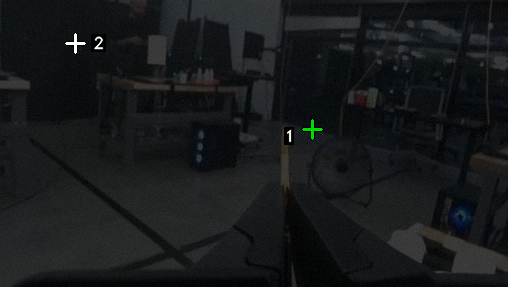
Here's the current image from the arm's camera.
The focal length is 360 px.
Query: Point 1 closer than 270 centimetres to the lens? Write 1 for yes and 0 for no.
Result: 0
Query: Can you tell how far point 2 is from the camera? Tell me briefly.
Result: The z-distance from the camera to point 2 is 424 centimetres.
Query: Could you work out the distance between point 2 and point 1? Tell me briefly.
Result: Going straight from point 2 to point 1 covers 330 centimetres.
